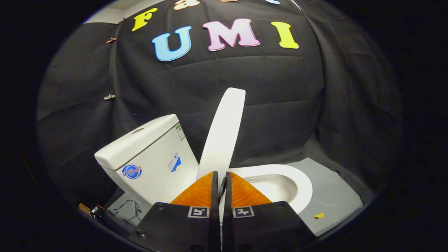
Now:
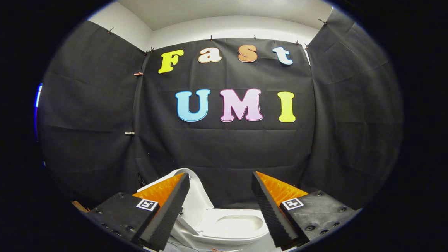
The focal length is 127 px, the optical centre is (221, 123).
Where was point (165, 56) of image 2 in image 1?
[138, 17]
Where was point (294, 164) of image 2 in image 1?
[309, 99]
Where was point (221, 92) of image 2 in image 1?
[204, 25]
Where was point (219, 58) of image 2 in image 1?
[197, 2]
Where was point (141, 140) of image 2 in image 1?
[123, 101]
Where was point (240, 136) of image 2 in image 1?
[236, 63]
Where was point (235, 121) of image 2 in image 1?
[226, 48]
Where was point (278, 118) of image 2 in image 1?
[278, 43]
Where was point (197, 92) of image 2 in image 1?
[175, 31]
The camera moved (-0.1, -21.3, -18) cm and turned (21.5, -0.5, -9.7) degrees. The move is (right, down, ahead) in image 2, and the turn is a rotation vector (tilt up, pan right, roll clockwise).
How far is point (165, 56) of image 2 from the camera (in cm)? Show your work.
Same point in image 1: (138, 17)
Lens distortion: too large to triangulate
Estimated depth ≈ 127.5 cm
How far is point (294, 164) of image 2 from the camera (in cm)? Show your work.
Same point in image 1: (309, 99)
Lens distortion: too large to triangulate
Estimated depth ≈ 90.5 cm
